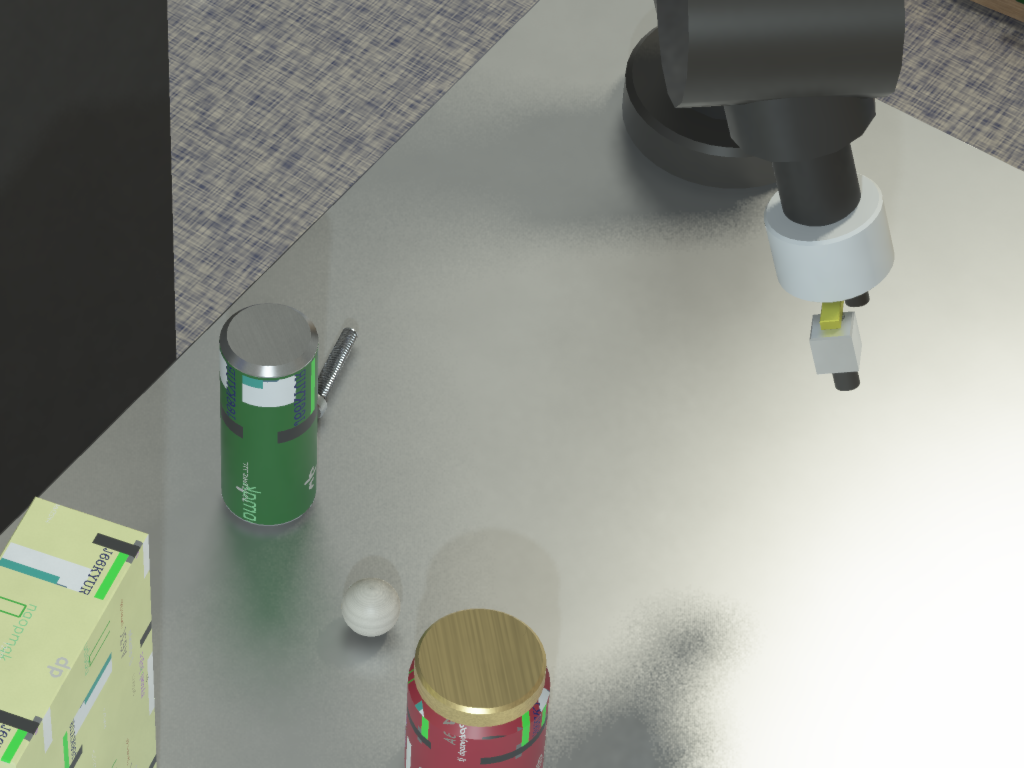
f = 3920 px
measured depth of the bolt near (x=334, y=366)	7 feet
the ball near (x=371, y=606) camera range	7 feet
the jar near (x=477, y=694) distance from viewpoint	7 feet
pixel (x=298, y=189) depth	11 feet
depth of pixel (x=413, y=717)	7 feet
